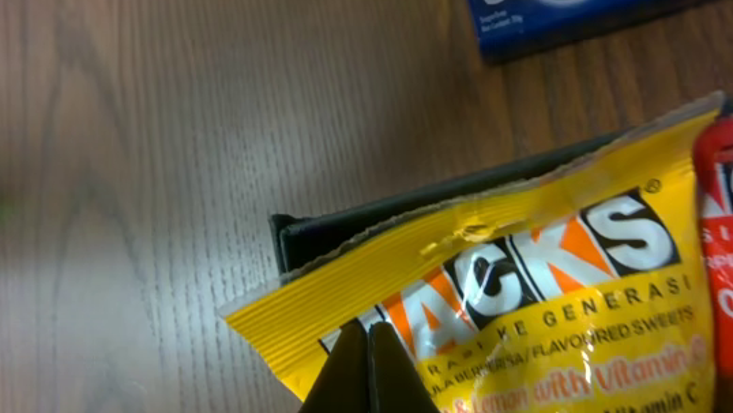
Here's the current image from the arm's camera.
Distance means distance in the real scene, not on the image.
**Question:** Tell me the distance between the point at [454, 322] and the point at [608, 173].
**Answer:** 51 mm.

**Question:** Work out which of the point at [165, 378] and the point at [718, 285] is closer to the camera.
**Answer:** The point at [718, 285].

**Question:** Which is nearest the camera out of the point at [454, 322] and the point at [684, 14]?
**Answer:** The point at [454, 322].

**Question:** What's the length of the vector from the point at [718, 285] to the point at [684, 14]?
**Answer:** 115 mm.

**Question:** I need the actual distance from the point at [165, 378] to the point at [665, 131], not the on-screen one.
**Answer:** 236 mm.

**Question:** Distance of the point at [665, 131] from the lens?
**Answer:** 100 mm.

**Question:** What's the distance to the point at [608, 173] from the camera position?
**Answer:** 103 mm.

**Question:** Estimate the camera's range to the point at [477, 266].
**Answer:** 111 mm.

